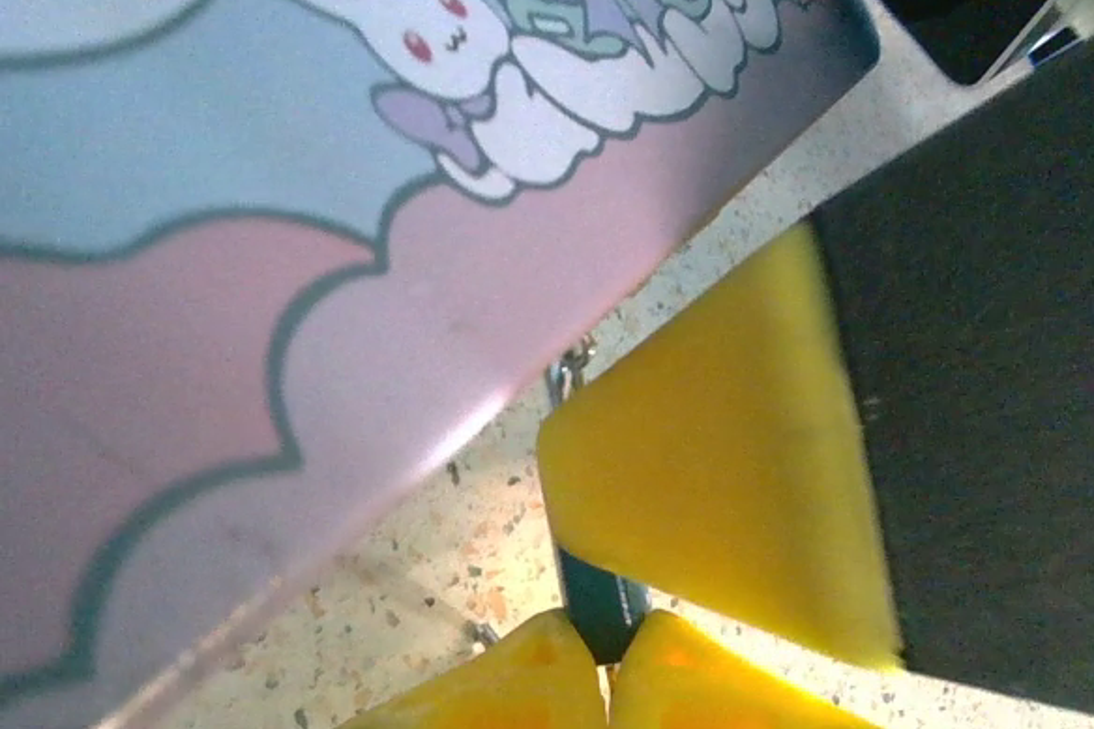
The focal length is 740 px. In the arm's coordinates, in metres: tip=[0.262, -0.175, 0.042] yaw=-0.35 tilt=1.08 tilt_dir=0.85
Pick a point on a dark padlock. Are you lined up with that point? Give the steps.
Dark padlock: at (602, 602)
Where the gripper would land if it went straight down: (608, 667)
Offset right in the image ~ -0.005 m
Offset up in the image ~ 0.006 m
Image right, in the arm's axes = (cos(yaw), sin(yaw)) = (cos(-0.35), sin(-0.35)) = (0.939, -0.343)
Image up, in the arm's axes = (-sin(yaw), cos(yaw)) = (0.343, 0.939)
Move = offset right * image right + offset up * image up = -0.005 * (0.939, -0.343) + 0.006 * (0.343, 0.939) = (-0.003, 0.007) m
Goal = tip + move = (0.262, -0.175) + (-0.003, 0.007) = (0.259, -0.168) m
Length of the move = sqrt((-0.003)**2 + 0.007**2) = 0.008 m
Lined up (within 0.02 m)? 0.008 < 0.02, so yes
